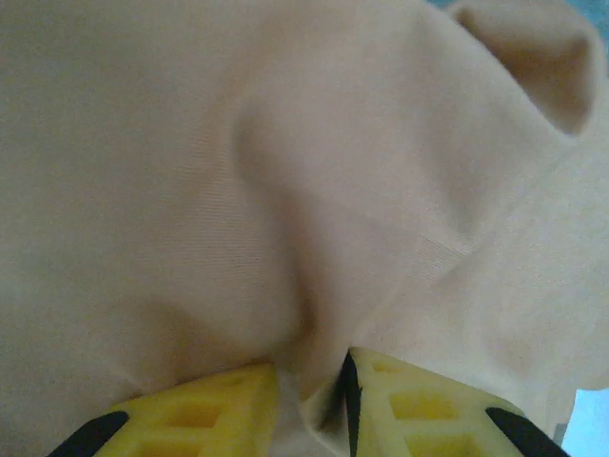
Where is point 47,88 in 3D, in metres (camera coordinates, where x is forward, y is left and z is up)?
(0.062, 0.042, 0.024)

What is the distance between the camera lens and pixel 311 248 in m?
0.09

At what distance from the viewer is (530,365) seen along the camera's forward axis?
0.14m

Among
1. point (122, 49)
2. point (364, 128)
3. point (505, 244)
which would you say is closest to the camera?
point (122, 49)

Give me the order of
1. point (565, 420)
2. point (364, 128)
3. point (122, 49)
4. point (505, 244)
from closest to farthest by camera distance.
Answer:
point (122, 49)
point (364, 128)
point (505, 244)
point (565, 420)

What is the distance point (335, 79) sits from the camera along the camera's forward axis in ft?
0.28

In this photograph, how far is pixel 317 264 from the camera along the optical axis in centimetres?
8.7

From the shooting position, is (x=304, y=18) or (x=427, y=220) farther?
(x=427, y=220)

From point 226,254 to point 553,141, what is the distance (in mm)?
103

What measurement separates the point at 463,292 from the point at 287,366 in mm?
58

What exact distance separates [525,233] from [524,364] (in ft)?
0.17

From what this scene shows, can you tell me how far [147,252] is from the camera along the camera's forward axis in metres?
0.07

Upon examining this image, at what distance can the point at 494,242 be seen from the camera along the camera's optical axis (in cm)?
11.4

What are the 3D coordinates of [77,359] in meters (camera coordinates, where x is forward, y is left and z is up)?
(0.074, 0.045, -0.026)

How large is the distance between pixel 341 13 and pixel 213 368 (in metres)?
0.08

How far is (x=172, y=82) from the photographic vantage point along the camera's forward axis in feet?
0.23

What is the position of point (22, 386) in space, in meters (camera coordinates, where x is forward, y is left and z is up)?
(0.072, 0.054, -0.030)

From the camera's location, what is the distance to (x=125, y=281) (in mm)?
74

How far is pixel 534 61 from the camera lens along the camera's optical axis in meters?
0.11

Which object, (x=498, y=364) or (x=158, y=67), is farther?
(x=498, y=364)

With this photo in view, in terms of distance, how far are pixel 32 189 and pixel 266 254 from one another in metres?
0.04

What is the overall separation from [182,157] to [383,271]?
0.06 meters
